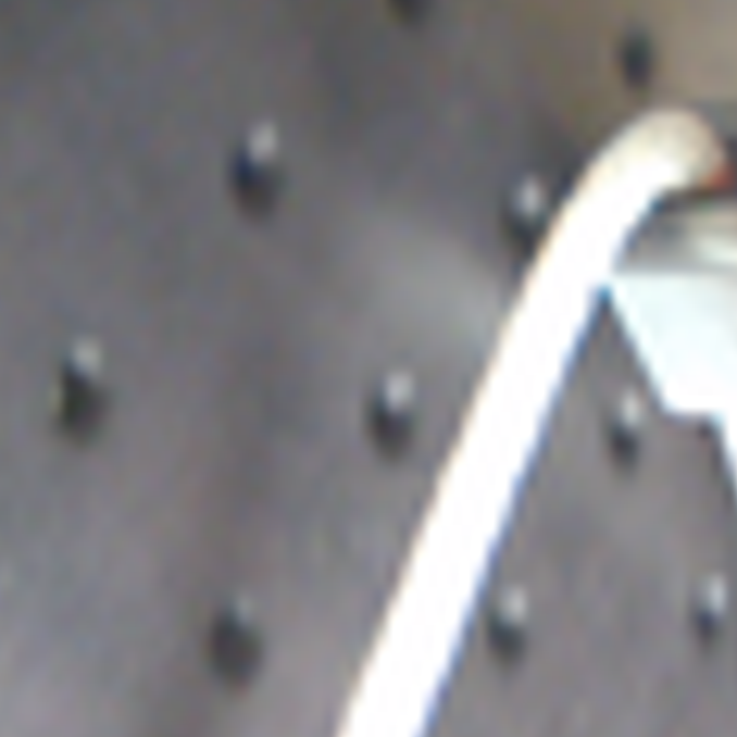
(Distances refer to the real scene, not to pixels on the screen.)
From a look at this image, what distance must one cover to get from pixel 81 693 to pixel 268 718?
0.020 metres

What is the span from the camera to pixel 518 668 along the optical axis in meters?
0.148

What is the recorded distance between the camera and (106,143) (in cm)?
11.9

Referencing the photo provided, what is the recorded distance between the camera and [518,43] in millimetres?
148

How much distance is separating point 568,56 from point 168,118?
53 millimetres

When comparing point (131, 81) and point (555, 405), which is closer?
point (131, 81)

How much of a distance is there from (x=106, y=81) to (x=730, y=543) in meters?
0.095

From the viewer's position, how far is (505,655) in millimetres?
147

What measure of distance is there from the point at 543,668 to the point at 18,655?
63mm

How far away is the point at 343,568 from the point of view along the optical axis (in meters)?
0.135

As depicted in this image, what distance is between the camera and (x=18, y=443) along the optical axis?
0.115m

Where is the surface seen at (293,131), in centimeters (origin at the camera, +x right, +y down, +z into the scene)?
(-0.8, -1.8, 13.1)

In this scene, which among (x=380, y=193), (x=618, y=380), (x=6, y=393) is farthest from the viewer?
(x=618, y=380)

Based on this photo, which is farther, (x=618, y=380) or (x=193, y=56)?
(x=618, y=380)

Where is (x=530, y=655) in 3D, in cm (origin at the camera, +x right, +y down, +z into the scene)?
(1.9, 2.5, 14.9)

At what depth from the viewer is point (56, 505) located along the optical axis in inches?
4.60

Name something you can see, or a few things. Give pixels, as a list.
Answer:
- cable [430,605]

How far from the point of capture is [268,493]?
5.10 inches
